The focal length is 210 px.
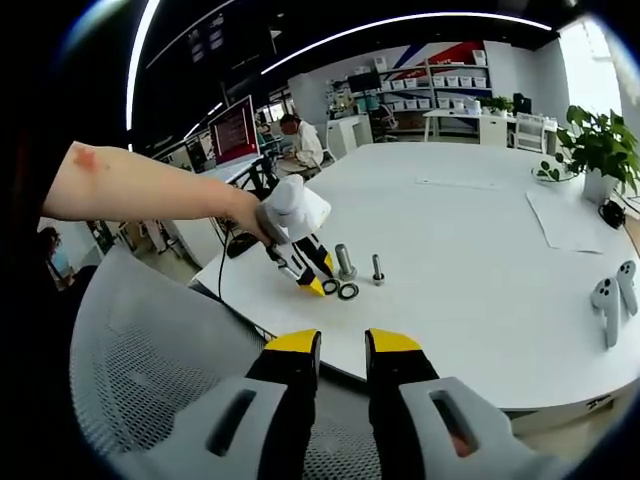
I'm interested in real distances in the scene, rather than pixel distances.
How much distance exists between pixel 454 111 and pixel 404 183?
2708mm

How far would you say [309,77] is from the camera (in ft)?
14.501

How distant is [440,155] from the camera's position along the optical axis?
31.95 inches

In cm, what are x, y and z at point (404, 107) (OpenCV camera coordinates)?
(162.0, -311.5, 413.8)

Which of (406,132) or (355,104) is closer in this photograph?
(355,104)

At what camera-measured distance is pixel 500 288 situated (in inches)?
10.19

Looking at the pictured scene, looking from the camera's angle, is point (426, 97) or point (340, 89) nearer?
point (426, 97)

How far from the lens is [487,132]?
6.327 ft

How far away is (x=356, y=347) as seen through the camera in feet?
0.866

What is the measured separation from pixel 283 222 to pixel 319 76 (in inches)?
236.06

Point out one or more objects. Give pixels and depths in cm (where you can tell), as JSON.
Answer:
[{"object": "potted plant", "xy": [590, 150]}, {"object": "grey mesh chair", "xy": [150, 380]}, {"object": "silver washer", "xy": [348, 291], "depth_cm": 35.1}, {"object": "thinner bolt", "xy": [377, 268], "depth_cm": 32.8}, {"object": "paper sheet", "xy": [570, 220]}, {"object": "stud", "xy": [344, 262], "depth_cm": 35.4}]

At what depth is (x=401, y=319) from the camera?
28.1cm

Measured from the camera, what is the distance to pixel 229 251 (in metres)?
0.532

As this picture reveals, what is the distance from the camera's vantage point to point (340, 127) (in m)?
3.187

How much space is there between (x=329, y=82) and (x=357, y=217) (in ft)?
18.490

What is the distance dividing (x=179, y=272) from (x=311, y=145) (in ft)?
7.400

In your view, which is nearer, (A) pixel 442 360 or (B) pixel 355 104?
(A) pixel 442 360

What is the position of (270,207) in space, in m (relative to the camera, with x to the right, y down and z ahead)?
(-0.077, -0.037, 0.239)
